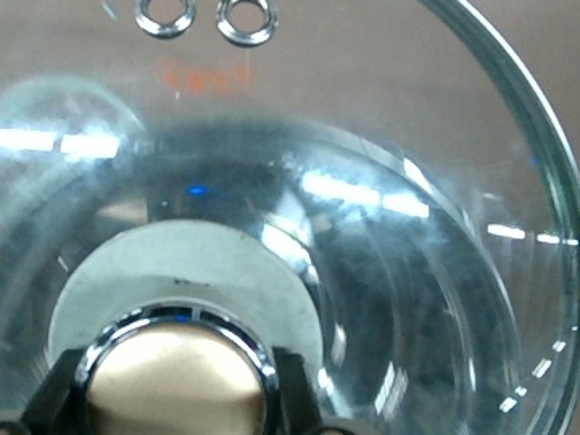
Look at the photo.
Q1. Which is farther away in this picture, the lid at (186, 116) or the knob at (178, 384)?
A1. The lid

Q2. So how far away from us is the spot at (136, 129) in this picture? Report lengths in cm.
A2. 19.1cm

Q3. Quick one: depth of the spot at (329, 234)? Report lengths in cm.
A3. 20.7cm

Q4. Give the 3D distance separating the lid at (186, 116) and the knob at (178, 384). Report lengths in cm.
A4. 9.0cm

